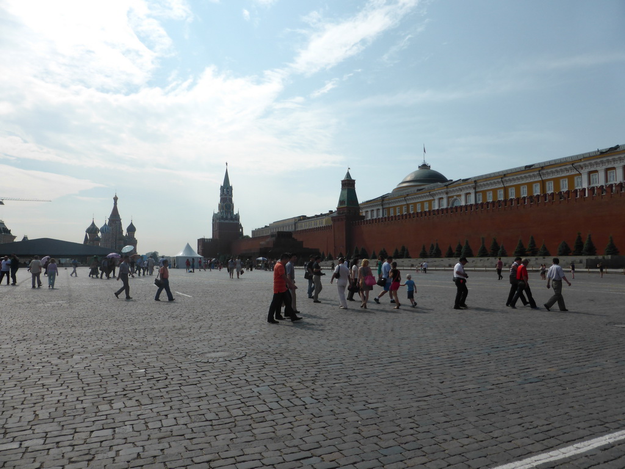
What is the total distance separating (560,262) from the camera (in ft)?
102

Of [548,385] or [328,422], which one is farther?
[548,385]

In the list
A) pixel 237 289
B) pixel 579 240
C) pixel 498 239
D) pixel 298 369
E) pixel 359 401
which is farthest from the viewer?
pixel 498 239

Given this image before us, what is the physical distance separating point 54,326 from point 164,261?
4515 mm

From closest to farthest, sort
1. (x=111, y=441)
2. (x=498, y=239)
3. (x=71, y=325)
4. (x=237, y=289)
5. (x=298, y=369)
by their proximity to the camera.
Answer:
1. (x=111, y=441)
2. (x=298, y=369)
3. (x=71, y=325)
4. (x=237, y=289)
5. (x=498, y=239)

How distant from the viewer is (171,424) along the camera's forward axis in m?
3.43

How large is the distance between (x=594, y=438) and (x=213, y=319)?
22.9ft

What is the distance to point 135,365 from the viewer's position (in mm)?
5195

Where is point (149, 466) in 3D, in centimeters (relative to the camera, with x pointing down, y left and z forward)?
(135, 95, 277)

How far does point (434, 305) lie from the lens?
11656 millimetres

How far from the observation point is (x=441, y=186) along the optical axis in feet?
193

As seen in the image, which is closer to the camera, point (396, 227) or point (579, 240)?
point (579, 240)

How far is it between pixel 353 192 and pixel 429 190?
10.2m

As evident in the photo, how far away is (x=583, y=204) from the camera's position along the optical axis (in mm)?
34031

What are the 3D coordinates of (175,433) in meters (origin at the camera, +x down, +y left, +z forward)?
(1.36, 0.93, 3.25)

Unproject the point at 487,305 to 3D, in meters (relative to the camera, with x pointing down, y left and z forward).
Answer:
(1.70, -4.21, 11.45)

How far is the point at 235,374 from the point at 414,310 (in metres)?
6.46

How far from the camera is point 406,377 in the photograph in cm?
468

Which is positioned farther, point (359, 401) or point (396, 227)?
point (396, 227)

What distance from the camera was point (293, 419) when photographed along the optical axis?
3.52m

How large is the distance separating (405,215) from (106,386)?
1865 inches

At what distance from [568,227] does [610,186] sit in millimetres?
3885

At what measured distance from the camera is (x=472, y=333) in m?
7.25
